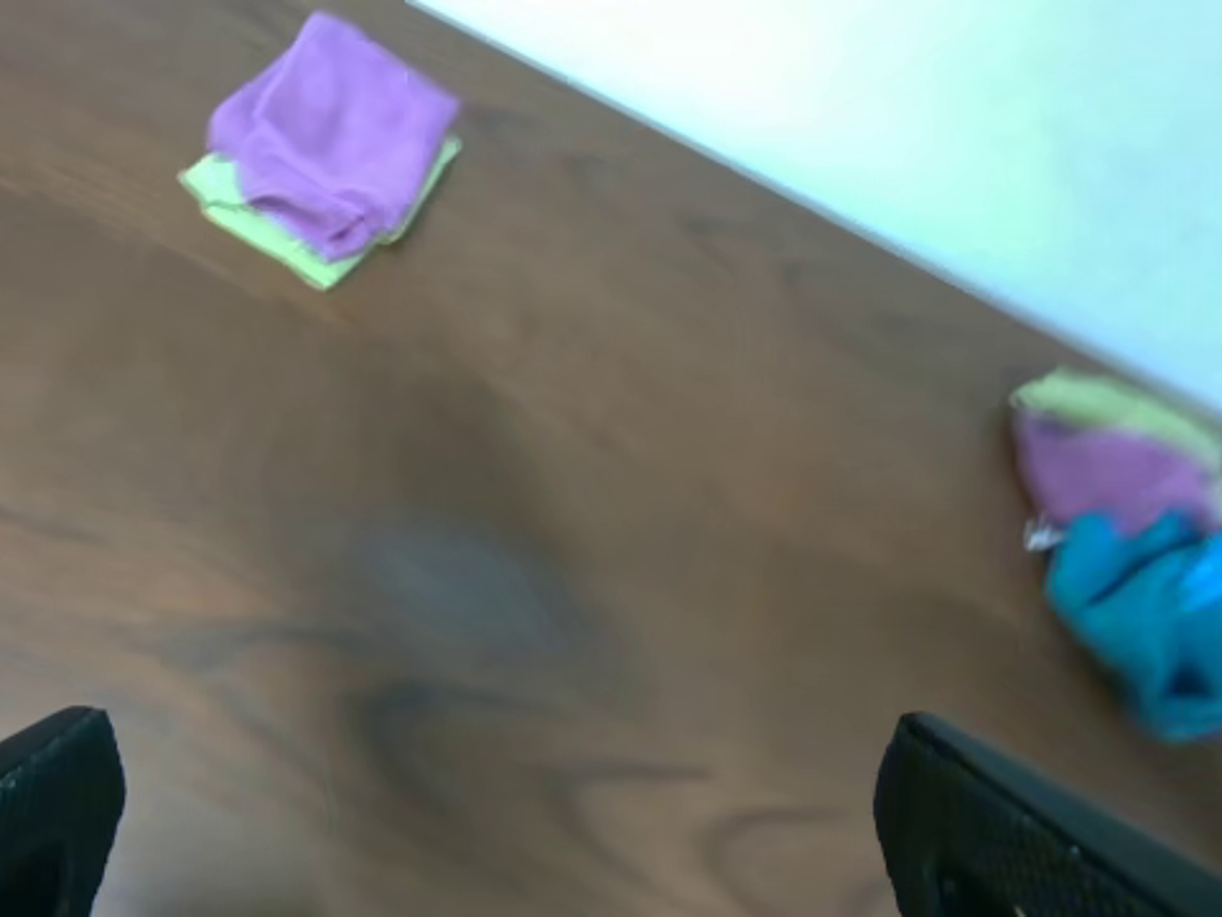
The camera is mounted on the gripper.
(1) Dragging the purple cloth @ 329,128 to the left in the image: away from the centre or toward the centre?
Solution: away from the centre
(2) Which half of the photo would a careless crop have to discard to lose the purple cloth @ 329,128, left or right?
Solution: left
(3) If I pad the canvas so the green cloth @ 212,177 ends up centred, which side needs no padding, left or right?
Solution: right
